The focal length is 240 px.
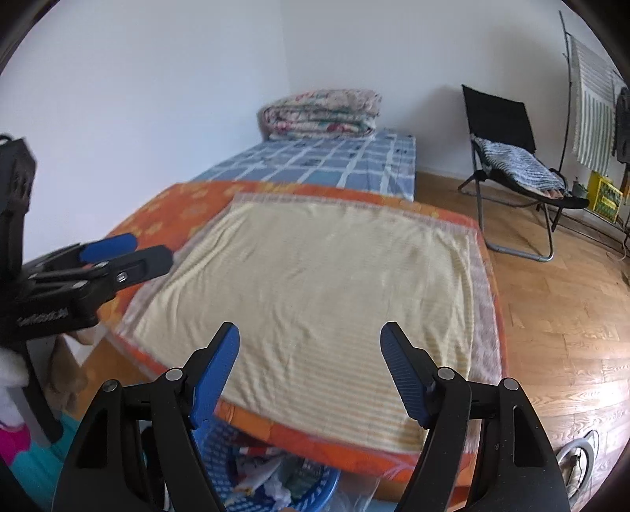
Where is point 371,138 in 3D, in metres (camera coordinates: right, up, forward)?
(0.382, 0.764, 1.337)

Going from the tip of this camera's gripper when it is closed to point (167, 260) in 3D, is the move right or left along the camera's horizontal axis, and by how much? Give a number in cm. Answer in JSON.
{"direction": "left", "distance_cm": 8.7}

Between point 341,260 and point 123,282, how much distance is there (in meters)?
0.37

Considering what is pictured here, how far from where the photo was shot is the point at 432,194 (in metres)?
1.35

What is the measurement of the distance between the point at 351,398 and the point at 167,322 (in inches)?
12.21

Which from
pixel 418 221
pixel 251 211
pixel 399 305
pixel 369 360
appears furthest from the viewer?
pixel 251 211

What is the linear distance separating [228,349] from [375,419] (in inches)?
9.00

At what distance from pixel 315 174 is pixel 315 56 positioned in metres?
1.35

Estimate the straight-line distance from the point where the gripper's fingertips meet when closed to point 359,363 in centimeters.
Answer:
19.5

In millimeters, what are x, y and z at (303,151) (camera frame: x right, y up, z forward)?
(-34, 560, 1149)

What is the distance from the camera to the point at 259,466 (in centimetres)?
34.0

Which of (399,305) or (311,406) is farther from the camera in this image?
(399,305)

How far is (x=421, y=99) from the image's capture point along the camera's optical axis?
132.2 cm

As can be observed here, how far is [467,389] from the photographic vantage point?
0.06 meters

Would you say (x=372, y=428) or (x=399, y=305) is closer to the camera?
(x=372, y=428)

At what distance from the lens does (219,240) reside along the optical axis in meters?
0.51

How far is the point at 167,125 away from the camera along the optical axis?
2.677 ft

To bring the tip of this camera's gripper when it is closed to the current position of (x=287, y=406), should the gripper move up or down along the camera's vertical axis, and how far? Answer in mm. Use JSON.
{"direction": "down", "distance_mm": 137}

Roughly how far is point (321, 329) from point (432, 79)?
183.2cm

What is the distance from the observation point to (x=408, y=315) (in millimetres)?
339

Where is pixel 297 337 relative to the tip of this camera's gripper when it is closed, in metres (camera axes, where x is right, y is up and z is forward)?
(-0.019, -0.068, 0.195)

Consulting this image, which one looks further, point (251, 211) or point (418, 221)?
point (251, 211)

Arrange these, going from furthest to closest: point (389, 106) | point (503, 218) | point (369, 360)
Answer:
point (389, 106)
point (503, 218)
point (369, 360)

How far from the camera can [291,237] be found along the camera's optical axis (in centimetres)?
49.7

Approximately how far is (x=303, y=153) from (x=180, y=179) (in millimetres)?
617

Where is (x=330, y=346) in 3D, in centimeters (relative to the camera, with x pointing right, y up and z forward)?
(2.8, -11.4, 31.0)

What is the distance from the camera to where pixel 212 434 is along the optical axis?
338 millimetres
